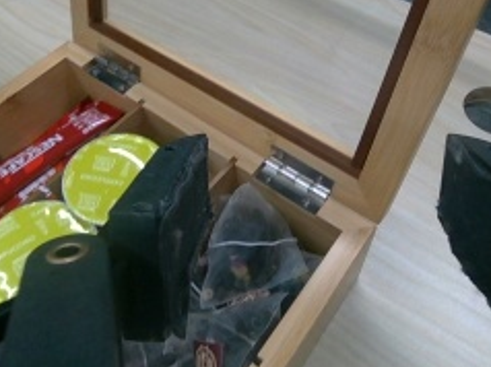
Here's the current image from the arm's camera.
Jaw opening for the silver hinge seen at column 285, row 172? (in m)
=> 0.019
Along the viewing direction, how far away is the silver hinge seen at column 285, row 172? (in m)
=> 0.232
What is the longest measurement of the silver hinge seen at column 285, row 172? (in m)
=> 0.038
